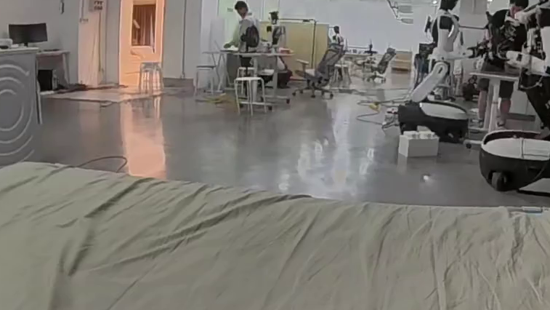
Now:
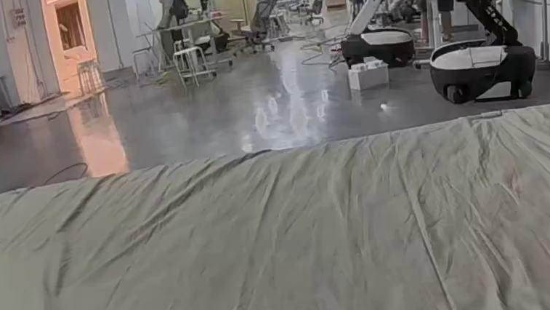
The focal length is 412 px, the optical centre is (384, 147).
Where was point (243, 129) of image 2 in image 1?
[285, 168]
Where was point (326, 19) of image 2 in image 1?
[389, 80]
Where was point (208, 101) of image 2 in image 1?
[258, 132]
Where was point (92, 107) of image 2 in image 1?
[145, 107]
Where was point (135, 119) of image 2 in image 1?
[183, 130]
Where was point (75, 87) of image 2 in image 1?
[133, 84]
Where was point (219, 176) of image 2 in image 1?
[256, 209]
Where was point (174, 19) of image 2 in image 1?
[244, 45]
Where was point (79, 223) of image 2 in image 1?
[109, 214]
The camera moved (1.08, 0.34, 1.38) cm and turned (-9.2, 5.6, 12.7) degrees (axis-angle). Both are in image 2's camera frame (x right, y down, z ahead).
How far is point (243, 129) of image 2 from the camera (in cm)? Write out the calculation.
Match in image 1: (285, 168)
Lens distortion: small
Corrected for the turn = (285, 168) rotated by (9.2, -5.6, -12.7) degrees = (241, 128)
Shift in x = 241 - 243 = -2 px, too small to triangulate
Depth ≈ 302.7 cm
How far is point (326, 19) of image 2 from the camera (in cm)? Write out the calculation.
Match in image 1: (389, 80)
Lens distortion: small
Corrected for the turn = (389, 80) rotated by (9.2, -5.6, -12.7) degrees = (325, 15)
Shift in y = 15 - 19 = -4 px, too small to triangulate
Depth ≈ 651.2 cm
